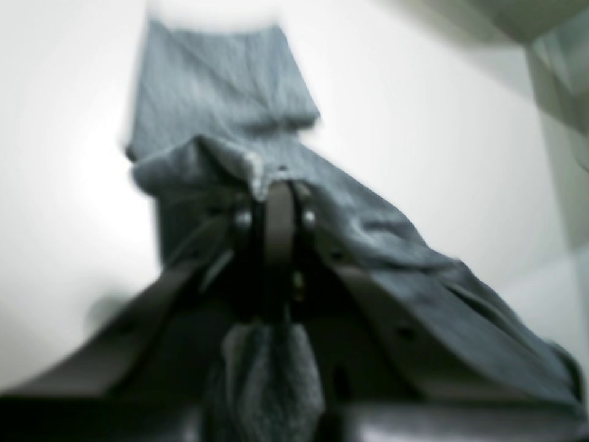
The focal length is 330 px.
What distance is pixel x=470, y=163 from the camera at? Answer: 387 mm
What's the camera depth reading for pixel x=378, y=169? Answer: 318 mm
please estimate depth for pixel x=65, y=143 Answer: 190 mm
What depth does the camera see pixel x=57, y=321 at? Answer: 170 mm
For this image, determine the depth of pixel x=76, y=271. Answer: 180 mm
Any idea how far pixel x=470, y=163 is from pixel x=76, y=271? Answer: 390 mm
Pixel x=126, y=221 or pixel x=477, y=80: which one is nearer the camera? Answer: pixel x=126, y=221
